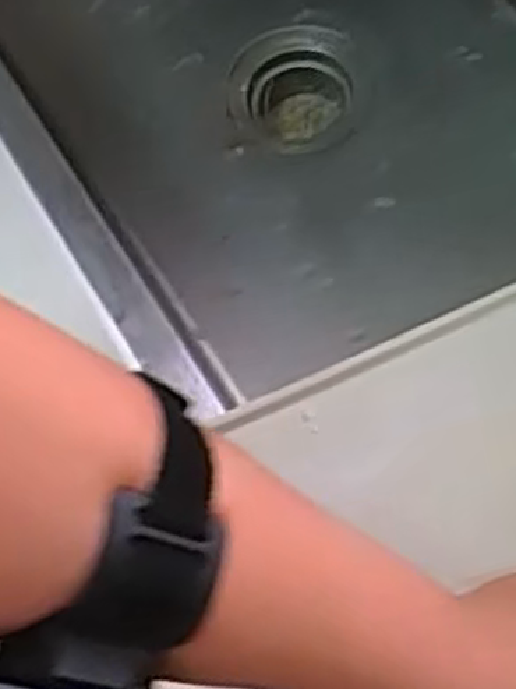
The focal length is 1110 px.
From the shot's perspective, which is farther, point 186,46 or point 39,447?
point 186,46

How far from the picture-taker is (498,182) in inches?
29.68

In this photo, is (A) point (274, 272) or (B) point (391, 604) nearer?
(B) point (391, 604)

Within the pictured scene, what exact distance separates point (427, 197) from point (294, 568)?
1.608 ft

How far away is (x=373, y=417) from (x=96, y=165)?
0.363m

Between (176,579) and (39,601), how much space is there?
0.035 metres

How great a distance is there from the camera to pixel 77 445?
0.285 metres

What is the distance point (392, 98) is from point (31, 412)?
56.8 centimetres

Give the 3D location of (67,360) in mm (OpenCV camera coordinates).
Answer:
(-50, 4, 296)

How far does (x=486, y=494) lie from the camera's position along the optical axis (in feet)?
1.633

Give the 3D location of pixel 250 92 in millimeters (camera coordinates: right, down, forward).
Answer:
(-6, -186, 811)

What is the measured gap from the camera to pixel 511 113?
0.768 metres

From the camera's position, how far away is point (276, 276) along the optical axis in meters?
0.765

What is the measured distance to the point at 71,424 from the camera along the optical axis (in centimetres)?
28.5

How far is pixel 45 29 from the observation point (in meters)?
0.830

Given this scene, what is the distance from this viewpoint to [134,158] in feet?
2.602

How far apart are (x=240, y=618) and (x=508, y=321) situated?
26.0 cm

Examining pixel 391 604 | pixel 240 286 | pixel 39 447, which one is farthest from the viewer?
pixel 240 286

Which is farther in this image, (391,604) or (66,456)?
(391,604)

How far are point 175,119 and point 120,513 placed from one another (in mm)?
553

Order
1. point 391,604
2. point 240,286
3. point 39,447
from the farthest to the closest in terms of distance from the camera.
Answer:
point 240,286
point 391,604
point 39,447

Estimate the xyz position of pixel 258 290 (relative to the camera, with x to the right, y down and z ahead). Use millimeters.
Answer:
(1, -37, 763)

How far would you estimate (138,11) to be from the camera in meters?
0.829
